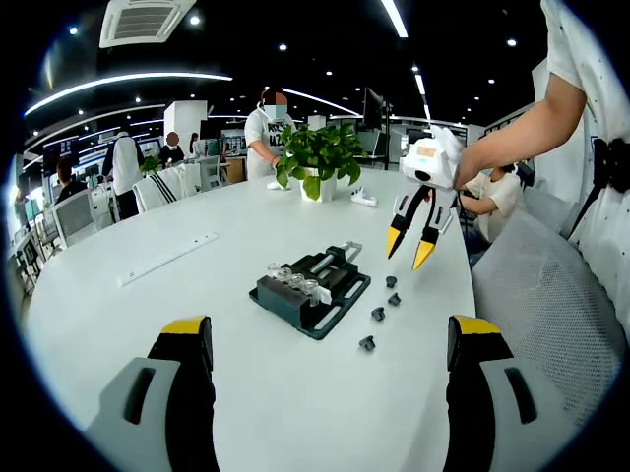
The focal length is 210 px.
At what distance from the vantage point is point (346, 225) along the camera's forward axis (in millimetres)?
570

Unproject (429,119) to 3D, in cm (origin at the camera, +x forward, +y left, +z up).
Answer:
(468.3, -292.8, 313.3)

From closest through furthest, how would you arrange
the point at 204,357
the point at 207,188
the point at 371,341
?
1. the point at 204,357
2. the point at 371,341
3. the point at 207,188

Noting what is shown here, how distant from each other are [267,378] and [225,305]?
14.0 centimetres

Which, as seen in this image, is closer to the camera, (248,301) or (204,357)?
(204,357)

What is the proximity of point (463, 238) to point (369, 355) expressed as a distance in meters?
0.47

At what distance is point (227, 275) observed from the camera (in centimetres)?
34.3

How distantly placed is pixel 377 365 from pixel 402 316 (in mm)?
92

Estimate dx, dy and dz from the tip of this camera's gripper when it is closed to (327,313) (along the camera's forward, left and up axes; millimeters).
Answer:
(157, 1, -56)

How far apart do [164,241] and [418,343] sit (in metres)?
0.62

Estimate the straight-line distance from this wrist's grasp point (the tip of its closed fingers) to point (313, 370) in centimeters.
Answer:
12.0

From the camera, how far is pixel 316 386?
16.9cm

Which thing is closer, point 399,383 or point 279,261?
point 399,383

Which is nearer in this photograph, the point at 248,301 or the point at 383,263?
the point at 248,301

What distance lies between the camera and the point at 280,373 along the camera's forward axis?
18.2 centimetres

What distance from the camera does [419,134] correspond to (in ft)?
10.97

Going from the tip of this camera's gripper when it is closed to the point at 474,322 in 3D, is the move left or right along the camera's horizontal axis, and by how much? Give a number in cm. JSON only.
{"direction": "right", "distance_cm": 7.1}

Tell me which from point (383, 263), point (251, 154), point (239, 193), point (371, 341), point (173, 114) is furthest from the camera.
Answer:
point (173, 114)

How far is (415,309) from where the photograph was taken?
27.4cm

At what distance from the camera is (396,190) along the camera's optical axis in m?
1.01

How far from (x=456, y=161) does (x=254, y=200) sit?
75.9 centimetres

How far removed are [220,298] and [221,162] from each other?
11.056 ft

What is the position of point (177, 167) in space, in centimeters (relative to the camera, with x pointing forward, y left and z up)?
(88.7, 81.0, 34.7)

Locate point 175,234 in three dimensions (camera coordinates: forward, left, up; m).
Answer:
(0.494, 0.440, -0.011)

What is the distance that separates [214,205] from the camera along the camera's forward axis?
75.9cm

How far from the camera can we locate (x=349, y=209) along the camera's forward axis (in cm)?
70.0

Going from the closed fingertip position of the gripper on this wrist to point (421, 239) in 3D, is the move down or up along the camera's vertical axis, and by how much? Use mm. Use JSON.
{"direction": "up", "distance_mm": 46}
